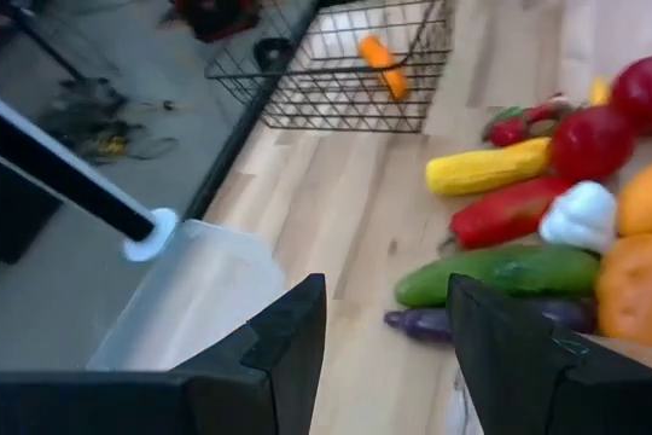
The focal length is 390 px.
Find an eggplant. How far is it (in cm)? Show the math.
Location: (423, 322)
Edges: (417, 308), (417, 340)
Span in pixels = 340 - 308 = 32 px
Actual span ≈ 2.6 cm
Depth = focal length * actual span / span in pixels = 390 * 2.6 / 32 = 31.7 cm
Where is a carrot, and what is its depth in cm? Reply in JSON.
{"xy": [374, 52], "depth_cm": 54.2}
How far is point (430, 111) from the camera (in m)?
0.490
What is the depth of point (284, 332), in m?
0.071
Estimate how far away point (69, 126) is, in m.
2.846
